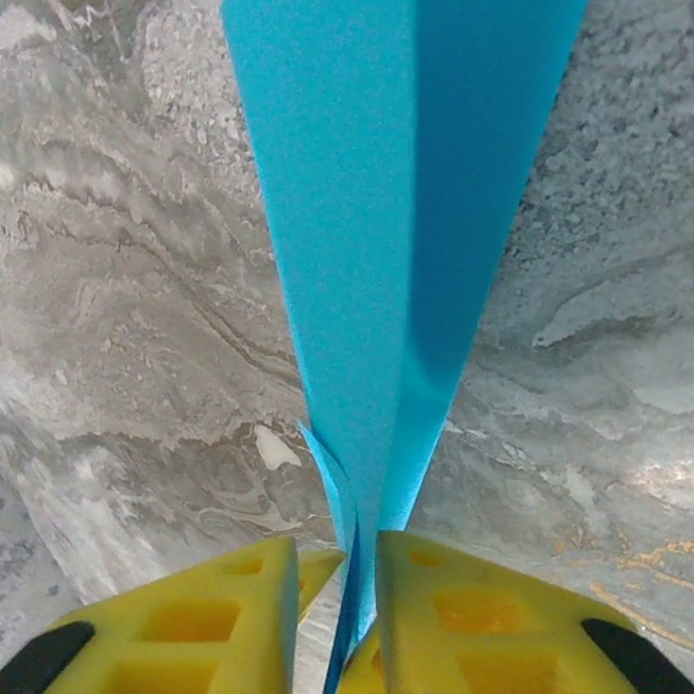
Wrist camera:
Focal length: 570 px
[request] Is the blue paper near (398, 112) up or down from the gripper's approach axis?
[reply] up
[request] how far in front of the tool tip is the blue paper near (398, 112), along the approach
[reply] 1.5 in
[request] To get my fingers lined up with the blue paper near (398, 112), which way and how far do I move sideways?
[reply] 0.4 in right
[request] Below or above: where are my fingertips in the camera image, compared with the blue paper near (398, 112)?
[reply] below
